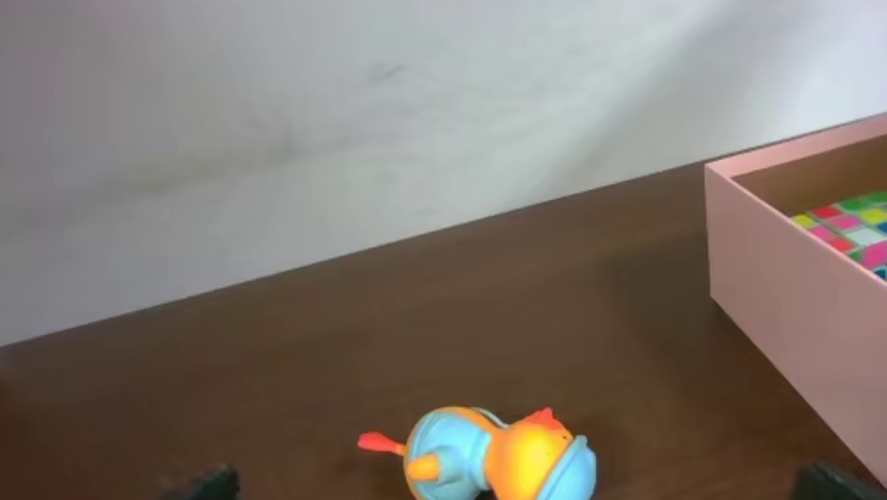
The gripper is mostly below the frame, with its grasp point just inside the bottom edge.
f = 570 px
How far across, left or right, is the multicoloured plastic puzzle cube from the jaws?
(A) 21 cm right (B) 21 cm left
A
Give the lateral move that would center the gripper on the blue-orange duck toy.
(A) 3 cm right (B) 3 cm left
B
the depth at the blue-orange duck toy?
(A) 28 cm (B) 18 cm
A
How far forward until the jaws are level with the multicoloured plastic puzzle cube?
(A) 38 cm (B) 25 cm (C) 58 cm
B
